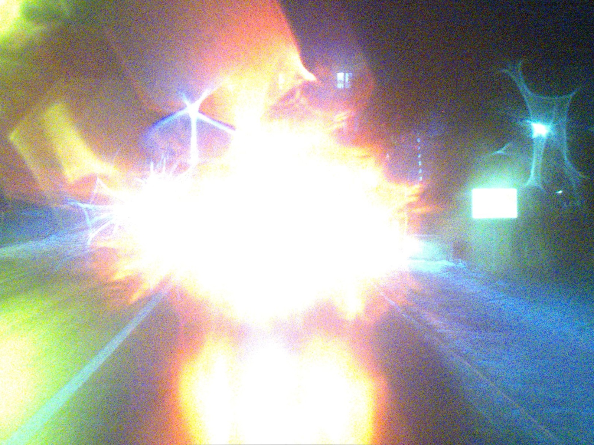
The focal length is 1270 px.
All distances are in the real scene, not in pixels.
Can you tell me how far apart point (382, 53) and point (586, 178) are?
86.0 feet

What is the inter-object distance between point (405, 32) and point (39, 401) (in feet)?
138

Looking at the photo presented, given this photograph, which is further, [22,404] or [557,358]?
[557,358]

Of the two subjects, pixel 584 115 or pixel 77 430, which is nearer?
pixel 77 430

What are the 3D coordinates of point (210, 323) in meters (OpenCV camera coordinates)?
(-1.05, 1.23, 15.45)

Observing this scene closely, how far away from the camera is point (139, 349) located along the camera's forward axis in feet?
42.2

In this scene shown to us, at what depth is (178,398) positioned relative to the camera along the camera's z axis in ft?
31.9

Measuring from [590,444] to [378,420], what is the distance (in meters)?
1.71

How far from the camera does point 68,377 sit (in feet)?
35.0

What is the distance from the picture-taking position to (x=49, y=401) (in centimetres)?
938

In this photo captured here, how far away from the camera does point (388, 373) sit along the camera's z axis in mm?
11409

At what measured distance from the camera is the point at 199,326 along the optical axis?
14796mm

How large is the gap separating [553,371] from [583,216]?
1538 centimetres

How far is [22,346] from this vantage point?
12900 mm

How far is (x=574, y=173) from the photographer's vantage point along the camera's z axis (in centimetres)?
2577

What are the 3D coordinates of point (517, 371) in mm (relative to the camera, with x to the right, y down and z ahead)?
(1855, 1244, 10749)

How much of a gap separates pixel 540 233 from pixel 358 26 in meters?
27.3

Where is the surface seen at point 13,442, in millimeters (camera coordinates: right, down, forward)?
(-1752, 1356, 7850)

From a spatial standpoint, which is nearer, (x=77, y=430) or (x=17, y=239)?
(x=77, y=430)

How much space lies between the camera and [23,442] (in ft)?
25.8

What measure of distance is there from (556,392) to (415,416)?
1.20 m

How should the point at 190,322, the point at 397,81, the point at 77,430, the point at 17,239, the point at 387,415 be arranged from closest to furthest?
the point at 77,430 < the point at 387,415 < the point at 190,322 < the point at 17,239 < the point at 397,81

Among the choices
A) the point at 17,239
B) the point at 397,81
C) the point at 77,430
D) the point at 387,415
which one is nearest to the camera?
the point at 77,430
